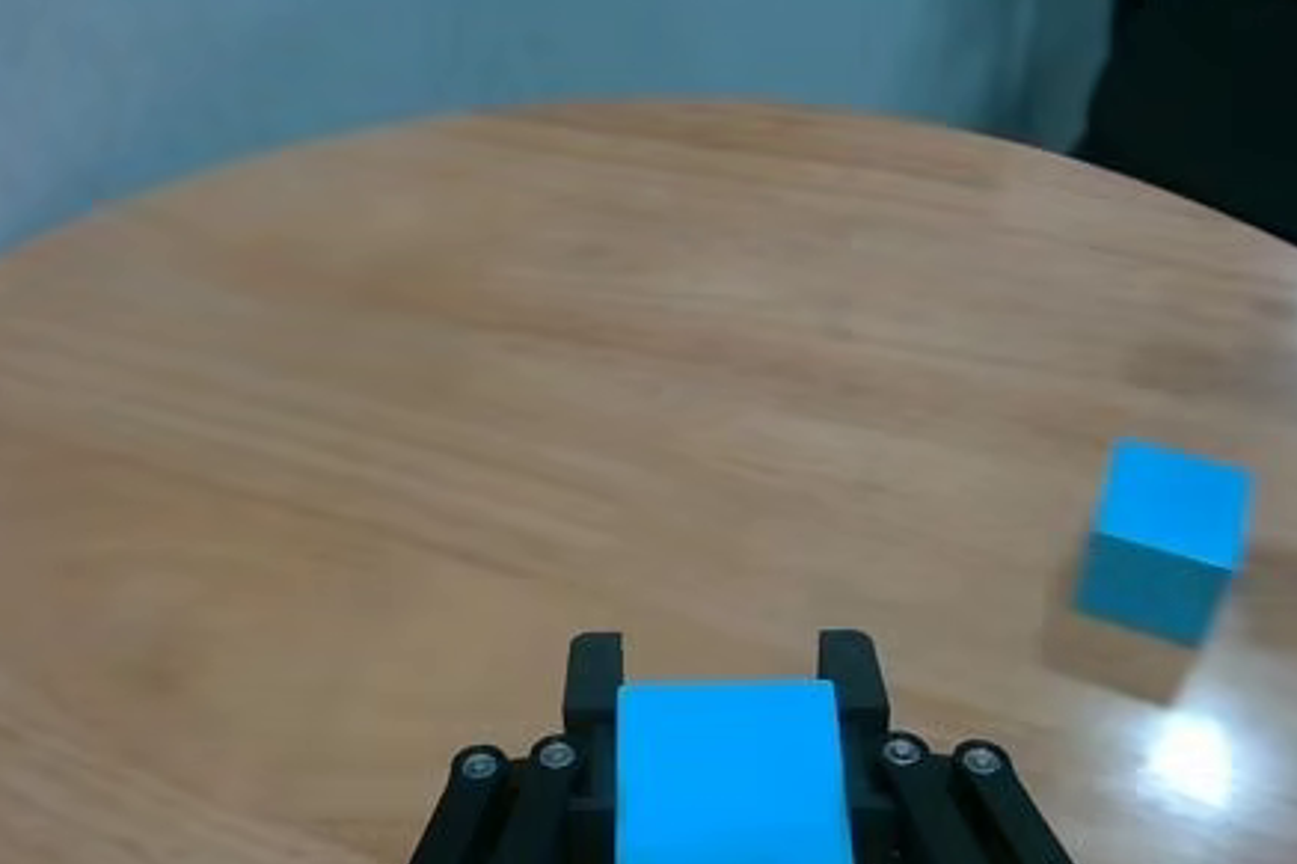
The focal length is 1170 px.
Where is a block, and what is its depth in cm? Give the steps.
Pixel: (1173, 512)
Opposite edges: (1142, 630), (1190, 456)
Size in pixels = sqrt((1190 - 1142)**2 + (630 - 456)**2) = 180 px
Real size ~ 4.1 cm
Distance = focal length * real size / size in pixels = 1170 * 4.1 / 180 = 26.6 cm
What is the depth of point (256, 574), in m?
0.298
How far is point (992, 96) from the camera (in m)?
1.238
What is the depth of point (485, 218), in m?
0.402
